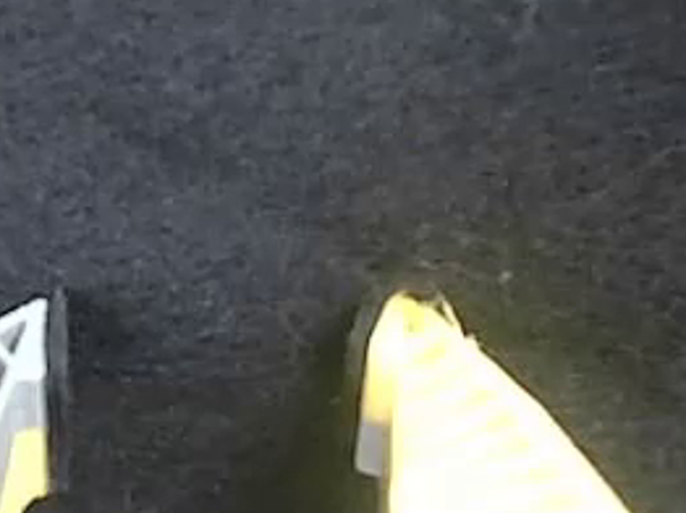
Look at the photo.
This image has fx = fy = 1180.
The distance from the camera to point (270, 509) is 17 cm.
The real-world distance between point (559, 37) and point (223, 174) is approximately 4 cm.
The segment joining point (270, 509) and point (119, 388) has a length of 3 cm.
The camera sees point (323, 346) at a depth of 16 cm.
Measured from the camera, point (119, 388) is 16 cm away.
